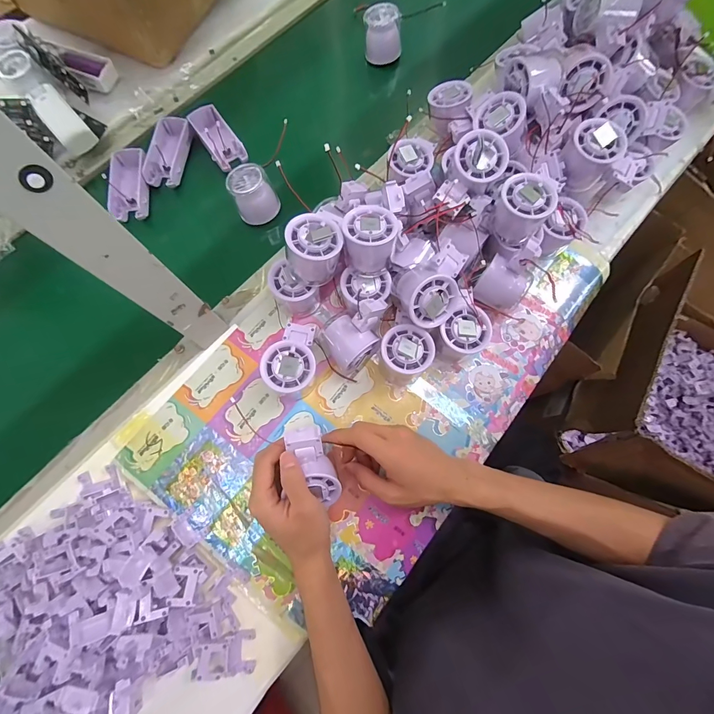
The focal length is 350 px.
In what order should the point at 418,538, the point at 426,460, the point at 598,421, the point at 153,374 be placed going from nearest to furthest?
the point at 426,460, the point at 418,538, the point at 153,374, the point at 598,421

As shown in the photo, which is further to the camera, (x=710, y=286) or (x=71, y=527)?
(x=710, y=286)

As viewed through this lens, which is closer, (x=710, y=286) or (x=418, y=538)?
(x=418, y=538)

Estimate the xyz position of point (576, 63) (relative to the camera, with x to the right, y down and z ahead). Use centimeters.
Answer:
(26.8, -35.9, 43.8)

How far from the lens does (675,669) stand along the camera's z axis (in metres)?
0.192

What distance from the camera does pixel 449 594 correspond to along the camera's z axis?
379mm

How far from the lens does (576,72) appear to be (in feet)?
1.429

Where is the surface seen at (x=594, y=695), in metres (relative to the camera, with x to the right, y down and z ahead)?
(0.139, 0.199, 0.205)

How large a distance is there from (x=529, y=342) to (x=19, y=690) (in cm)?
63.5

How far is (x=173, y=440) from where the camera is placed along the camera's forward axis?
0.404 metres

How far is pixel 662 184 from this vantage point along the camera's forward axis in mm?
511

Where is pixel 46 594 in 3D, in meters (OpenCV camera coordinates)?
(-0.301, 0.231, 0.340)

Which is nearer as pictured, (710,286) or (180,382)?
(180,382)

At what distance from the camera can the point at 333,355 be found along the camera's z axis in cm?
40.6

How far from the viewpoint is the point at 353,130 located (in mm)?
1172

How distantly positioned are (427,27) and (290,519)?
1.621 metres

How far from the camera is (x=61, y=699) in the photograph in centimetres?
31.6

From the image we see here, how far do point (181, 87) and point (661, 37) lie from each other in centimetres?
71.5

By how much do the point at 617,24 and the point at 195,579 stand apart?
2.684ft

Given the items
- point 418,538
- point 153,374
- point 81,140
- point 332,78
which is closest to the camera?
point 418,538

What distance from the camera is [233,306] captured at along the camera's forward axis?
0.462m

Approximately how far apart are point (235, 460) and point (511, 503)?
30.0 cm

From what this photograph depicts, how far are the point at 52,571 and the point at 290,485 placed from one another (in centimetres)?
25.2
